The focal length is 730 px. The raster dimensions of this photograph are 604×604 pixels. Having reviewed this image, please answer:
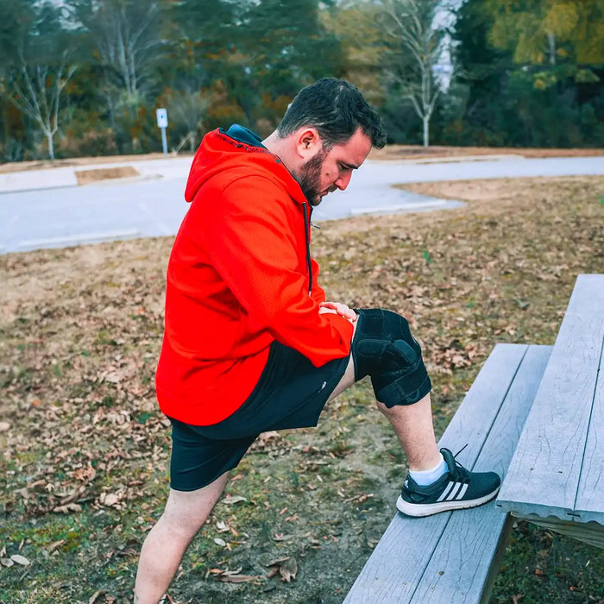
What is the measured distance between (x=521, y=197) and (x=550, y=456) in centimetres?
1125

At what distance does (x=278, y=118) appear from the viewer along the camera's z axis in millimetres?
38625

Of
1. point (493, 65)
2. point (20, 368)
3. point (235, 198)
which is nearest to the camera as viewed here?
point (235, 198)

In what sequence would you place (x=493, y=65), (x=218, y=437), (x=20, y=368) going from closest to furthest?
(x=218, y=437), (x=20, y=368), (x=493, y=65)

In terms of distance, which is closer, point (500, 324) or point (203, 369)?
point (203, 369)

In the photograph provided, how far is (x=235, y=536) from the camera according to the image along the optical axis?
12.6ft

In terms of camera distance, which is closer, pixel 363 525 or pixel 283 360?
pixel 283 360

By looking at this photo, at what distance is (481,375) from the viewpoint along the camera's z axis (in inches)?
155

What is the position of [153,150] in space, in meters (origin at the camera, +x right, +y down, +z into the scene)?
(-7.82, -7.96, 38.47)

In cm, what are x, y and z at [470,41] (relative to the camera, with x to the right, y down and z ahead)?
(793, -1223, 3441)

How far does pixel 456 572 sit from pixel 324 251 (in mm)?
7234

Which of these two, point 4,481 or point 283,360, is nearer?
point 283,360

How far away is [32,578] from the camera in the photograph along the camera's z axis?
3.62m

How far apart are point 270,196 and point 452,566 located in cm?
132

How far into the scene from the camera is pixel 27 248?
11.2 metres

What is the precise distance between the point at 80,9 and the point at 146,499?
154ft

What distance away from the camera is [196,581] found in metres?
3.51

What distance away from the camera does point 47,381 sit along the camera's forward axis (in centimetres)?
601

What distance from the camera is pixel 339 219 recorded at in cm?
1173

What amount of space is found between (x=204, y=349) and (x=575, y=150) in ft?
91.6

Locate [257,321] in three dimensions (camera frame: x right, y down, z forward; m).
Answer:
(-0.13, 0.06, 2.12)

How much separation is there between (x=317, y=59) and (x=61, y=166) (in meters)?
16.8

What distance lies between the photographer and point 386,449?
4543 mm
